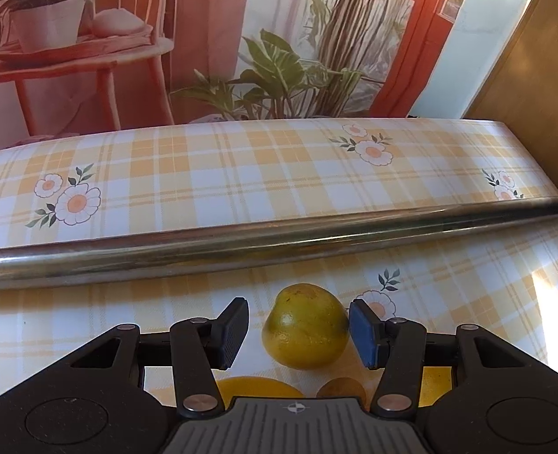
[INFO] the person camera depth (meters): Not in the image
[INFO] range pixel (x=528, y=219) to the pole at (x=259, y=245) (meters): 0.286
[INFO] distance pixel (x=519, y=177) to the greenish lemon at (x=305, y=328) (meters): 0.379
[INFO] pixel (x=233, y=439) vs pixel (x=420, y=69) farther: pixel (x=420, y=69)
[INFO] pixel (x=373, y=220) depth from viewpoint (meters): 0.218
